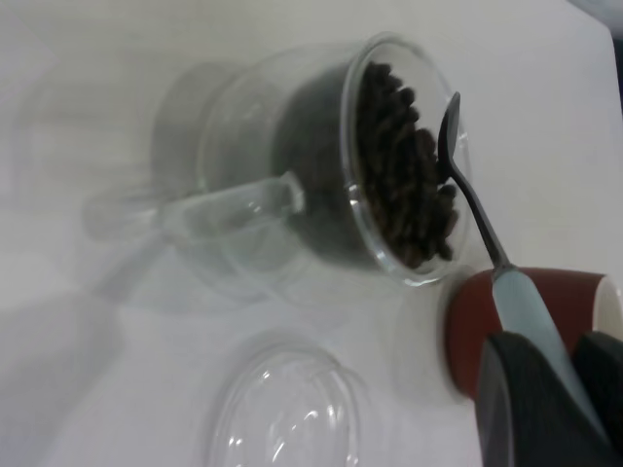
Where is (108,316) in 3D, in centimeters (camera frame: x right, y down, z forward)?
(-6.8, 2.5, 19.5)

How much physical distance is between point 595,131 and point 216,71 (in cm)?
58.0

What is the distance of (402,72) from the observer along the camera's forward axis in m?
0.207

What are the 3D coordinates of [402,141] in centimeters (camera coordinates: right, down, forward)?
(2.8, -3.3, 20.1)

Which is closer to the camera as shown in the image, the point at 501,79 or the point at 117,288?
the point at 117,288

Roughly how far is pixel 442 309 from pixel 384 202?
202 mm

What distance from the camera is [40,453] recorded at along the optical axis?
17.5 centimetres

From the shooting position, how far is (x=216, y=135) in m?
0.234

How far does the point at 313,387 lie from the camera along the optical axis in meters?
0.270

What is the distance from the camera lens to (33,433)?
6.84 inches

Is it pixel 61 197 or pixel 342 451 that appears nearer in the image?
pixel 61 197

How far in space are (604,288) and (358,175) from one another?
238mm

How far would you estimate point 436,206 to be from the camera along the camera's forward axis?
218 millimetres

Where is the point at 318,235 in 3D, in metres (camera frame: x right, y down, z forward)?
(0.000, -0.001, 0.194)

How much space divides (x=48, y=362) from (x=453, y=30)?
0.345 m

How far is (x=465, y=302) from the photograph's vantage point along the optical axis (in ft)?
1.206

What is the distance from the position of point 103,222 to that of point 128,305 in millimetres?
29

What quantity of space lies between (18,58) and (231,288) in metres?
0.108

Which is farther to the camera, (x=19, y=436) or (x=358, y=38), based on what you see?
(x=358, y=38)

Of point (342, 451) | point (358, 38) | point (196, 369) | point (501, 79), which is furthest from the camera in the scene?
point (501, 79)

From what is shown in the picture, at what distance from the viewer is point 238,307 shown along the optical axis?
0.238m

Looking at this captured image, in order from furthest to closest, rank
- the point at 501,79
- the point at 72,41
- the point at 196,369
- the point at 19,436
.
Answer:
the point at 501,79 → the point at 196,369 → the point at 72,41 → the point at 19,436

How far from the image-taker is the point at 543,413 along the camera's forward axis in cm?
9.2
